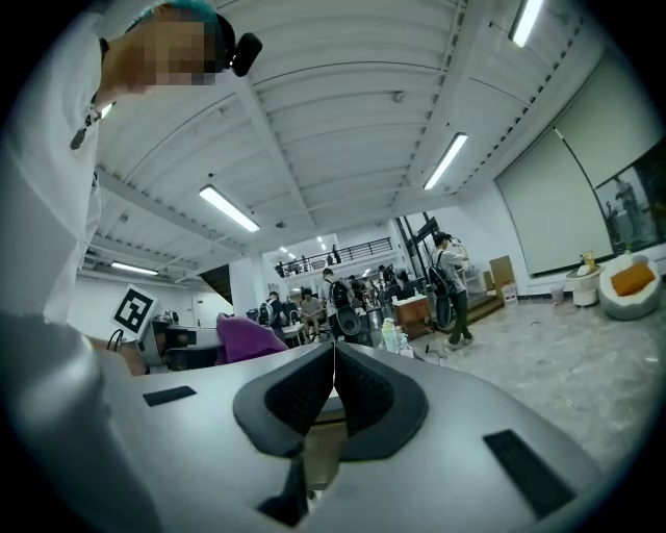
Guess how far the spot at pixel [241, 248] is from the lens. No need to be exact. That's 341 cm.
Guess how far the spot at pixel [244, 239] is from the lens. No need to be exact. That's 322 cm.
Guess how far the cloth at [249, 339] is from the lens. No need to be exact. That's 19 cm.
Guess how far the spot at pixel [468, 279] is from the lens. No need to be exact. That's 319 cm.
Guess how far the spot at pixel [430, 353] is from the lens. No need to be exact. That's 193 cm.
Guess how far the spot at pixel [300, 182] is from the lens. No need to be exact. That's 210 cm.
